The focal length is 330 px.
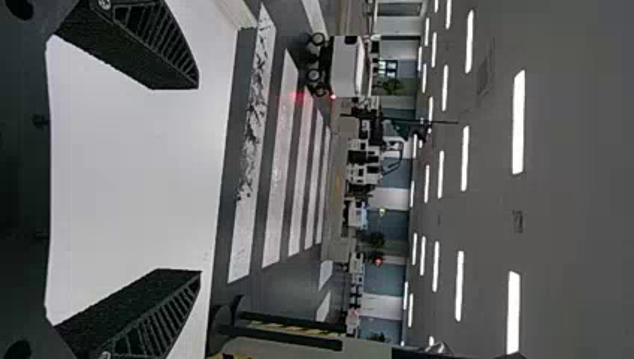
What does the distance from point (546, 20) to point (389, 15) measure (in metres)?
11.43

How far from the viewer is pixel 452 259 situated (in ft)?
21.71

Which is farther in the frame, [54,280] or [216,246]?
[216,246]

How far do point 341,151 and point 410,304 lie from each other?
23.521 feet

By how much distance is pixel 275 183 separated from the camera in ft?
11.09

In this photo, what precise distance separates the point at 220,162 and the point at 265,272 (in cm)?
279.7

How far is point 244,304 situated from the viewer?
271.9 centimetres

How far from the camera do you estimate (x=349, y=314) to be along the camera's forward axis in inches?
467.86

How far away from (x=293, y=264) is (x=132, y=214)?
4.10 meters

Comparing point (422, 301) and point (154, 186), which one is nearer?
point (154, 186)

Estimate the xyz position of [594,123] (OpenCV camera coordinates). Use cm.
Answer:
(217.1, -43.7, 256.6)

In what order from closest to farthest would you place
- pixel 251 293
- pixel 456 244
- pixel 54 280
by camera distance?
pixel 54 280
pixel 251 293
pixel 456 244

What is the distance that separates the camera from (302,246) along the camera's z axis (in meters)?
4.81

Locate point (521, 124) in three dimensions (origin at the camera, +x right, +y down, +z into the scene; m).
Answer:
(2.391, -0.640, 3.877)

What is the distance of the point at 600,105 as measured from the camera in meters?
2.50

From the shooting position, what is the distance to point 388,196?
13.32 m

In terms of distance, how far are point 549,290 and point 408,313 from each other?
956.9cm

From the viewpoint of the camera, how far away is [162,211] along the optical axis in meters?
0.47

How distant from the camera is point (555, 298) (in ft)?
9.46

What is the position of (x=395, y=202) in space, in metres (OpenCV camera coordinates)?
(2.985, 1.000, 13.225)

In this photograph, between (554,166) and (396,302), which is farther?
(396,302)

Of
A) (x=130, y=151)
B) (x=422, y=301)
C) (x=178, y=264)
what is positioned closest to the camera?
(x=130, y=151)

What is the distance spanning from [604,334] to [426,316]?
6.87 metres
